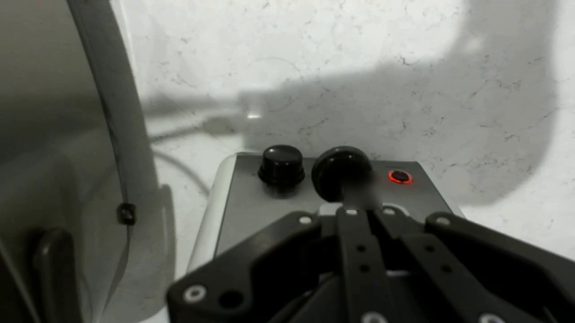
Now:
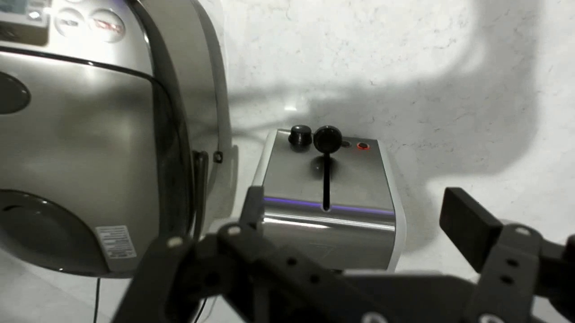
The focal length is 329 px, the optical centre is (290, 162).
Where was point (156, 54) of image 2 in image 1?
out of view
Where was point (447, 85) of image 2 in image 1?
[536, 58]
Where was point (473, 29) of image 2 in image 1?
out of view
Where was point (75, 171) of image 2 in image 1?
out of view
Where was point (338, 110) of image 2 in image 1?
[344, 113]
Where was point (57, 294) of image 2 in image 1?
out of view
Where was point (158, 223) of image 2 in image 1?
out of view
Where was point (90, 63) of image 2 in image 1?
out of view
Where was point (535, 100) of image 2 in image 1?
out of view
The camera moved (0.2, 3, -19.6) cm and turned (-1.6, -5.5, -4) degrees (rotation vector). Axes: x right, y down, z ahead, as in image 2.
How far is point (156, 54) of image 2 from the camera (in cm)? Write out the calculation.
Same point in image 1: out of view, so can't triangulate
Estimated depth ≈ 25.9 cm
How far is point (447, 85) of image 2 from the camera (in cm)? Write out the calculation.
Same point in image 1: (536, 58)
Lens distortion: small
Corrected for the turn = (536, 58) rotated by (1.6, 5.5, 4) degrees = (600, 59)
Disparity in x = 600 − 447 = 153 px
Pixels from centre = 600 − 290 = 310 px
Depth = (focal length × move right − pixels from centre × move ahead) ÷ disparity = (329 × 0.2 − 310 × (-19.6)) ÷ 153 = (65.8 − (-6076)) ÷ 153 = 6141.8 ÷ 153 = 40.1 cm
